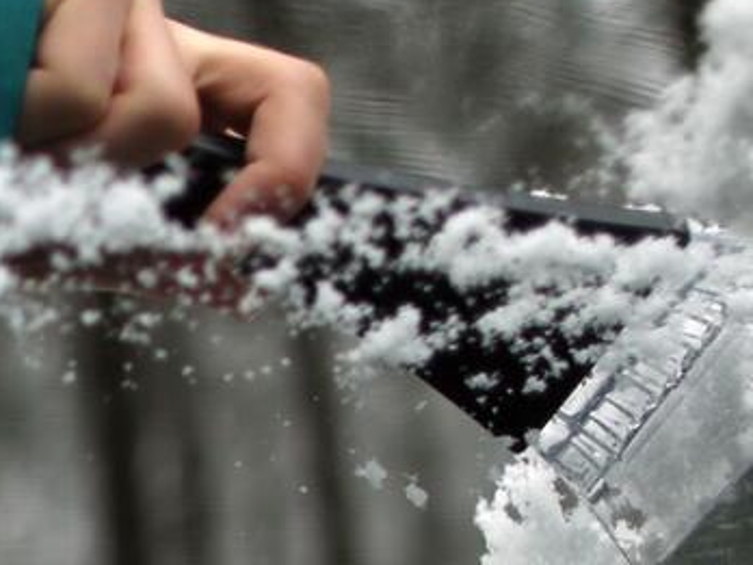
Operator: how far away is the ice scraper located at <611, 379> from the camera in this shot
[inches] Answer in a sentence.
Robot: The range from the camera to the ice scraper located at <611, 379> is 31.7in.
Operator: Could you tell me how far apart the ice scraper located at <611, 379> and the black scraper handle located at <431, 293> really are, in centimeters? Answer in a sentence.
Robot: The real-world distance between the ice scraper located at <611, 379> and the black scraper handle located at <431, 293> is approximately 5.0cm.
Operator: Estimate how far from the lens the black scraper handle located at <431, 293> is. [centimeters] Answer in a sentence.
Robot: The black scraper handle located at <431, 293> lies at roughly 79.5cm from the camera.
